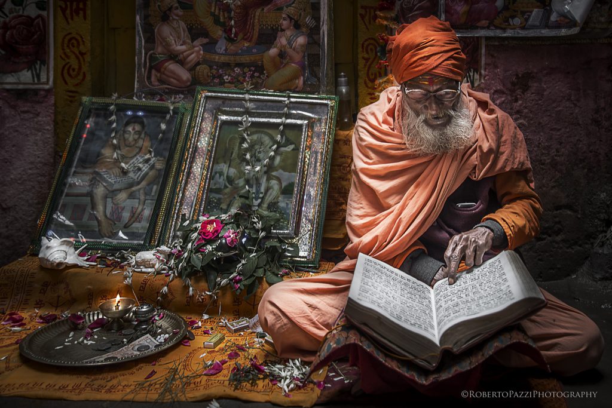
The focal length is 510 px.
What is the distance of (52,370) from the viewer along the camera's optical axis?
2.65m

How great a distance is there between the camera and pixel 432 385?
6.32ft

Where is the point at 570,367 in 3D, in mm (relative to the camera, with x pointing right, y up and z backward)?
(1258, -776, -2434)

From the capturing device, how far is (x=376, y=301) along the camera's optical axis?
2.04 m

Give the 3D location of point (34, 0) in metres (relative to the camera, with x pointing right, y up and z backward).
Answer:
(-2.18, 1.64, -4.11)

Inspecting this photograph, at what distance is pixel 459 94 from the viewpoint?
2.59 metres

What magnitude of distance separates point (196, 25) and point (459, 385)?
11.4 ft

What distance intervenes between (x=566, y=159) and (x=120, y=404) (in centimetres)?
348

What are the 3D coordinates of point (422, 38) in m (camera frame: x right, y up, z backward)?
(0.57, 0.81, -2.49)

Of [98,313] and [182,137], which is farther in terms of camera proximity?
[182,137]

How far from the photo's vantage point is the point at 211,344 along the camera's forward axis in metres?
2.90

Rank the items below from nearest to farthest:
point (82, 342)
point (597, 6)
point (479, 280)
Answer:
point (479, 280), point (82, 342), point (597, 6)

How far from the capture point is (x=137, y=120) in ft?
13.2

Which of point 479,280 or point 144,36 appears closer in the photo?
point 479,280

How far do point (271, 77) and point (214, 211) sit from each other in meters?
1.29

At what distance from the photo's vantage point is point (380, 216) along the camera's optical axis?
260 cm

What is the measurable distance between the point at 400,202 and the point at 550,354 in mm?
987

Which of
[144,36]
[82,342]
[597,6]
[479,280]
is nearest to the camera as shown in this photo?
[479,280]

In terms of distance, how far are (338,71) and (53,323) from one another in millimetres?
2836

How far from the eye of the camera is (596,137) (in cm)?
388

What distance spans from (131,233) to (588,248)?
137 inches

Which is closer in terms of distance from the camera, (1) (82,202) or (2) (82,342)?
(2) (82,342)

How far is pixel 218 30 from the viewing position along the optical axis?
4246 mm
